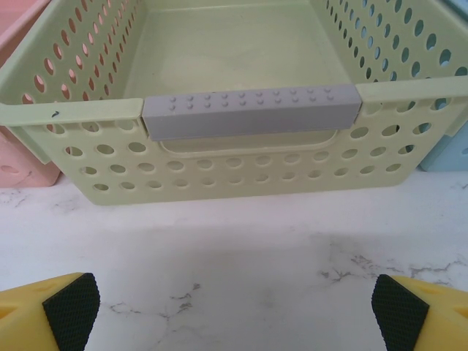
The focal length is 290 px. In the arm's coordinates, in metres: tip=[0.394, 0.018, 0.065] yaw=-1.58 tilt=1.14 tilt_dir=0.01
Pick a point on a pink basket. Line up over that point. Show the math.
Pink basket: pixel (22, 171)
Going straight down, the gripper lands at: (240, 326)
Offset right in the picture ~ -0.129 m
Offset up in the picture ~ 0.077 m
Picture right, in the arm's axes = (cos(yaw), sin(yaw)) = (cos(-1.58), sin(-1.58)) = (-0.009, -1.000)
Picture up, in the arm's axes = (-sin(yaw), cos(yaw)) = (1.000, -0.009)
Move = offset right * picture right + offset up * picture up = -0.129 * (-0.009, -1.000) + 0.077 * (1.000, -0.009) = (0.078, 0.128) m
Target = tip + move = (0.394, 0.018) + (0.078, 0.128) = (0.472, 0.146) m
Length of the move = sqrt(0.078**2 + 0.128**2) = 0.150 m
Lined up to begin with (within 0.02 m)? 0.150 >= 0.02, so no
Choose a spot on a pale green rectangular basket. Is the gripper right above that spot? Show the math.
Pale green rectangular basket: pixel (121, 53)
Going straight down, the gripper lands at: (240, 326)
Offset right in the picture ~ -0.100 m
Offset up in the picture ~ 0.204 m
Picture right, in the arm's axes = (cos(yaw), sin(yaw)) = (cos(-1.58), sin(-1.58)) = (-0.009, -1.000)
Picture up, in the arm's axes = (-sin(yaw), cos(yaw)) = (1.000, -0.009)
Move = offset right * picture right + offset up * picture up = -0.100 * (-0.009, -1.000) + 0.204 * (1.000, -0.009) = (0.205, 0.098) m
Target = tip + move = (0.394, 0.018) + (0.205, 0.098) = (0.599, 0.116) m
Length of the move = sqrt(0.205**2 + 0.098**2) = 0.227 m
Lined up (within 0.02 m)? 0.227 >= 0.02, so no
